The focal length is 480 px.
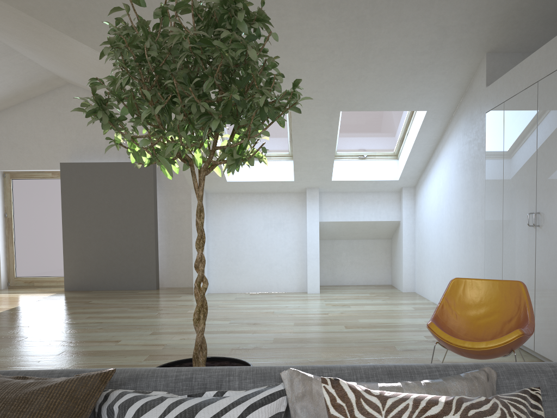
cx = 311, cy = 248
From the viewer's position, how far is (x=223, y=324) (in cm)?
551

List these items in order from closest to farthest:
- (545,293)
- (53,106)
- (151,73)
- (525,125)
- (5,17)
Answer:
(151,73), (545,293), (525,125), (5,17), (53,106)

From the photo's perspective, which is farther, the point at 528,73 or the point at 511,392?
the point at 528,73

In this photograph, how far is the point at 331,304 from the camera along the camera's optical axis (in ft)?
22.3

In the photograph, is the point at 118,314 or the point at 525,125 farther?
the point at 118,314

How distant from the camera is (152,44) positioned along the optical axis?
1618 millimetres

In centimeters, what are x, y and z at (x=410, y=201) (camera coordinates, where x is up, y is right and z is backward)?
(78, 161, -784)

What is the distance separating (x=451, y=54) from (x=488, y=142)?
3.20 ft

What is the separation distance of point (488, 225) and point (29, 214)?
26.6 feet

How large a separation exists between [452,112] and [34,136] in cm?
725

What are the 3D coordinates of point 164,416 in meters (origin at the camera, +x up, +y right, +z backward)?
(-0.43, -0.38, -1.24)

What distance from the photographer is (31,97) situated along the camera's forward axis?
8590 millimetres

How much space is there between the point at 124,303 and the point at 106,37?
3808 millimetres

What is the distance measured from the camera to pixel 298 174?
24.1 ft

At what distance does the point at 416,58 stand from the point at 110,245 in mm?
6098

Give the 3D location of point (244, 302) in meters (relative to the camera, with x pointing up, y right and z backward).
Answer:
(-0.78, -0.99, -7.06)

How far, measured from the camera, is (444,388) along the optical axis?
1316mm

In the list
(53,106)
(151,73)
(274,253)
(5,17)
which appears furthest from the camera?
(53,106)

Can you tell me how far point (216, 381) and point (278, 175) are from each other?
6299 millimetres

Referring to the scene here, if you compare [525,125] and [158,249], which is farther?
[158,249]

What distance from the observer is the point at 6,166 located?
8674 mm

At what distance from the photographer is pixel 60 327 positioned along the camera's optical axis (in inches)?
214

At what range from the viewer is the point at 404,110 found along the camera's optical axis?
19.1 ft
